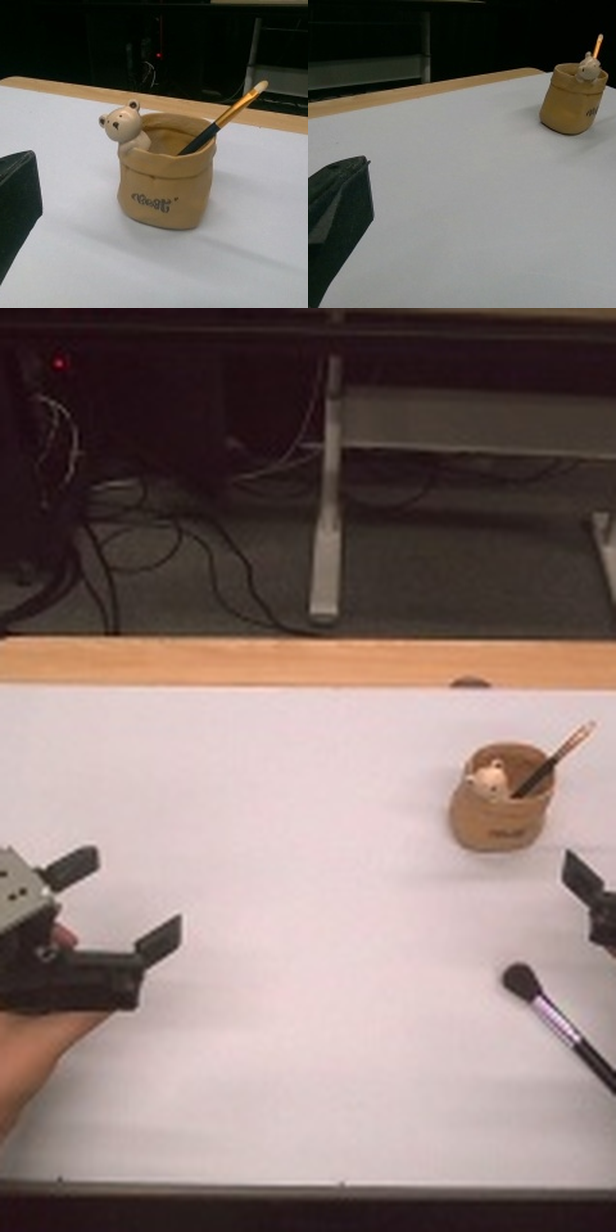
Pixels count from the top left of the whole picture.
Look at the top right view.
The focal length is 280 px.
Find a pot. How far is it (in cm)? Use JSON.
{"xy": [572, 102], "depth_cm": 35.9}
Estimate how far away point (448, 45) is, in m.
2.054
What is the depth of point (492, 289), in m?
0.186
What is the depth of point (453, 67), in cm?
215.9
